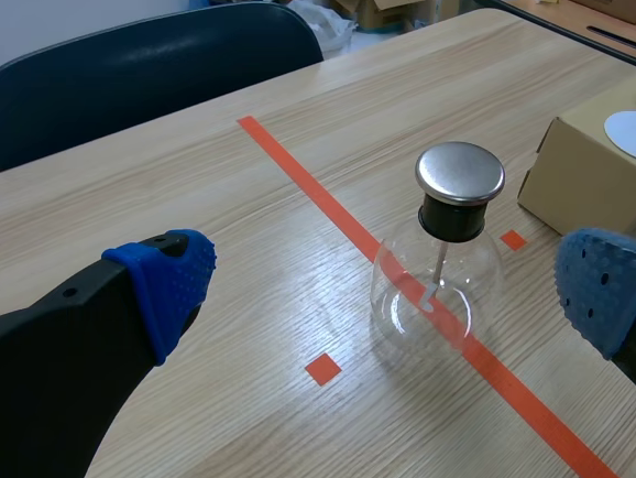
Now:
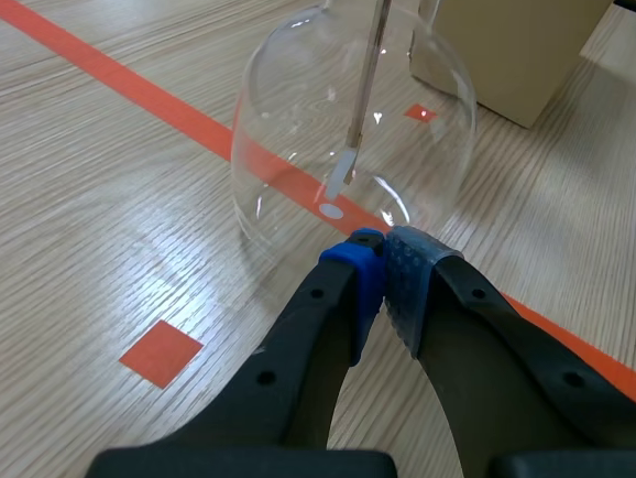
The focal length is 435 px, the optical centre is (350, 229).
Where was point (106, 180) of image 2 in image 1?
[309, 268]
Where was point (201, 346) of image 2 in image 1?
[341, 370]
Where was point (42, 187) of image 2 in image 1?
[280, 268]
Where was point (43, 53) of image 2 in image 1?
[286, 180]
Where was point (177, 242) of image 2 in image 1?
[339, 312]
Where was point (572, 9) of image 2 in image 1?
[627, 192]
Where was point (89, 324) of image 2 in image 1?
[294, 347]
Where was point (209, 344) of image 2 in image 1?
[345, 370]
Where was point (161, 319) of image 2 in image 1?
[325, 352]
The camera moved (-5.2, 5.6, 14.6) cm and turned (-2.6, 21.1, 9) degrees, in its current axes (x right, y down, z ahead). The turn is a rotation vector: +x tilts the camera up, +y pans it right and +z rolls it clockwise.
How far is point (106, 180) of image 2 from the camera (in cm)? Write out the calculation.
Same point in image 1: (309, 268)
Lens distortion: small
Without the rotation = (309, 268) rotated by (2.6, -21.1, -9) degrees = (141, 271)
Disparity in y = 271 − 180 = 91 px
Pixels from centre = 271 − 229 = 42 px
Depth = (focal length × move down − pixels from centre × move ahead) / disparity = (435 × 5.6 − 42 × 14.6) / 91 = (2436 − 613.2) / 91 = 1822.8 / 91 = 20.0 cm
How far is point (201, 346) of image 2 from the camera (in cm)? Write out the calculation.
Same point in image 1: (341, 370)
Lens distortion: small
Without the rotation = (341, 370) rotated by (2.6, -21.1, -9) degrees = (197, 370)
Disparity in y = 370 − 346 = 24 px
Pixels from centre = 370 − 229 = 141 px
Depth = (focal length × move down − pixels from centre × move ahead) / disparity = (435 × 5.6 − 141 × 14.6) / 24 = (2436 − 2058.6) / 24 = 377.4 / 24 = 15.7 cm
